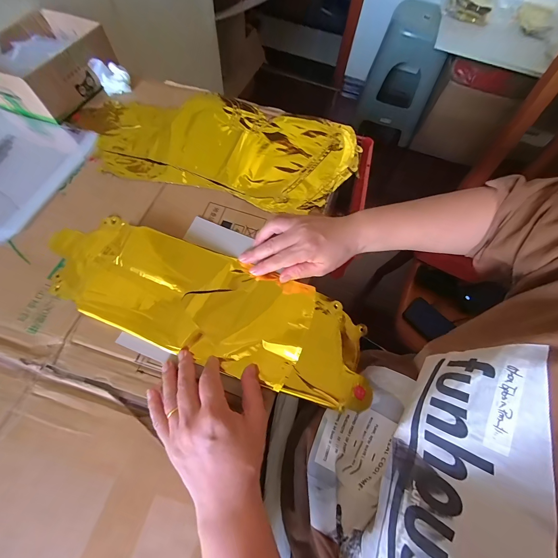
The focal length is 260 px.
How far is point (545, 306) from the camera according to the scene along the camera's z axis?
0.207 meters

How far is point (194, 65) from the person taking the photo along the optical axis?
110.5cm

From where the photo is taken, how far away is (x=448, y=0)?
52.17 inches

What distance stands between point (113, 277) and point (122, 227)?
0.216 feet

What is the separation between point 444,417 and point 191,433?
0.207 metres

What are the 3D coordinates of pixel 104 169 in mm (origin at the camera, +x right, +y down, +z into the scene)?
(-270, -169, 408)

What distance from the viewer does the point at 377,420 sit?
0.313 m

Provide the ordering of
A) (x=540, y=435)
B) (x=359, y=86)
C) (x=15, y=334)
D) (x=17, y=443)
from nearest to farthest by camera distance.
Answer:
(x=540, y=435) → (x=17, y=443) → (x=15, y=334) → (x=359, y=86)

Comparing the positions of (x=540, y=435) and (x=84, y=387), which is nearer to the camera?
(x=540, y=435)

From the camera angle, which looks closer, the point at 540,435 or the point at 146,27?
the point at 540,435

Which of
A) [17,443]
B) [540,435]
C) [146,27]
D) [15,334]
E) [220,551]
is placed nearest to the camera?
[540,435]

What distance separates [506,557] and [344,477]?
168mm

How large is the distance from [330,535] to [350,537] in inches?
3.54

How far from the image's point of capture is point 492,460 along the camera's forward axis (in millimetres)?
180

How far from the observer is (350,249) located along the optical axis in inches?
13.23

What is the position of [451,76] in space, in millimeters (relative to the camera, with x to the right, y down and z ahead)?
(894, -1048, 1363)

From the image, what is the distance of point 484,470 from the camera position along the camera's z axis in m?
0.180

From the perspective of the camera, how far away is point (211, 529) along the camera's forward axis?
0.206 meters

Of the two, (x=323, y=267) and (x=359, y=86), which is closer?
(x=323, y=267)

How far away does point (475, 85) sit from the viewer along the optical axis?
1.346 metres

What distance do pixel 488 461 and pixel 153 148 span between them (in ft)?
1.807

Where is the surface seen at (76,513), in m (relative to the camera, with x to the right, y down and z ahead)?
(-0.184, 0.213, 0.240)

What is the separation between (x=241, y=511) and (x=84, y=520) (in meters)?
0.151
